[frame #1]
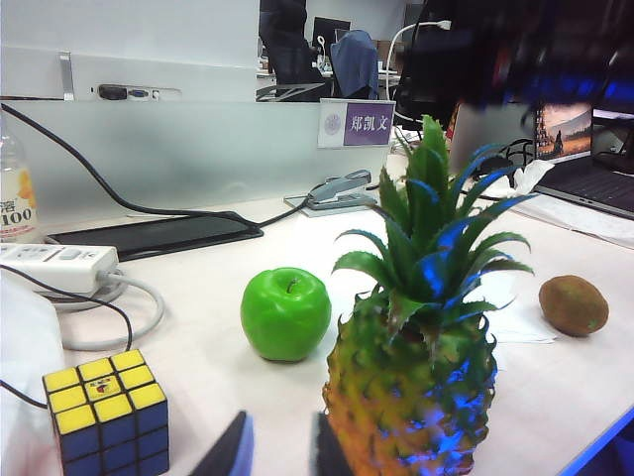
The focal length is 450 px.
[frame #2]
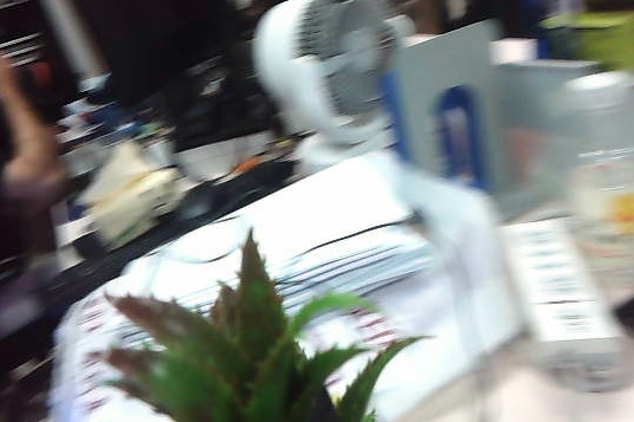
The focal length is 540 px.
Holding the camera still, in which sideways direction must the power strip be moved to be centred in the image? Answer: Left
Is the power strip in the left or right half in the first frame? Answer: Left
